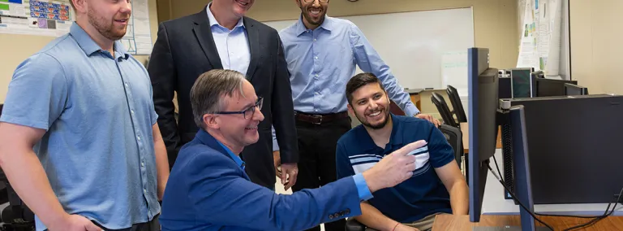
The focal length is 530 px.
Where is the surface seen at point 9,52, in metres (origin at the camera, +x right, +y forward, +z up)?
(-2.70, 4.74, 0.56)

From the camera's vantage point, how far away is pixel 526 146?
4.06 feet

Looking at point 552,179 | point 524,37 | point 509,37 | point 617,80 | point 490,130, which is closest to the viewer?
point 490,130

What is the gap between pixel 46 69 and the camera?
1416mm

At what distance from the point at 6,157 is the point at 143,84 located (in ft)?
1.60

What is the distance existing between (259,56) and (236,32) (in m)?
0.16

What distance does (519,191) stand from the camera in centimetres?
131

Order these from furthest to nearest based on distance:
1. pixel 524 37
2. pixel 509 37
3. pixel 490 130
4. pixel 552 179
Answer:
pixel 509 37, pixel 524 37, pixel 552 179, pixel 490 130

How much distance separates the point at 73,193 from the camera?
1.50 meters

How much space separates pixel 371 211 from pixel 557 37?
2941mm

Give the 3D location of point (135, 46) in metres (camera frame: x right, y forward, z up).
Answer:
(-2.13, 6.40, 0.83)

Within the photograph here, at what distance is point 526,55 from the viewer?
546 cm

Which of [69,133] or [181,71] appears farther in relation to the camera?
[181,71]

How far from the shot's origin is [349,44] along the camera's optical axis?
9.66 feet

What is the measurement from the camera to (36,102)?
1383 millimetres

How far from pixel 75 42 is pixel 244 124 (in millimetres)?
576

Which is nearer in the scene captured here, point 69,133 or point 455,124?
point 69,133

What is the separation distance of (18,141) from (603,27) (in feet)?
9.80

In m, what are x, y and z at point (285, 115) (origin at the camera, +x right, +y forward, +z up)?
(-0.11, 2.31, 0.00)

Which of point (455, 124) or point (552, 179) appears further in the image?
point (455, 124)

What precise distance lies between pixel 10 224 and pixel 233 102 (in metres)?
2.39

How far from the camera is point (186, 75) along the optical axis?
6.91ft

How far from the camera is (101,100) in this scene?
1.53m
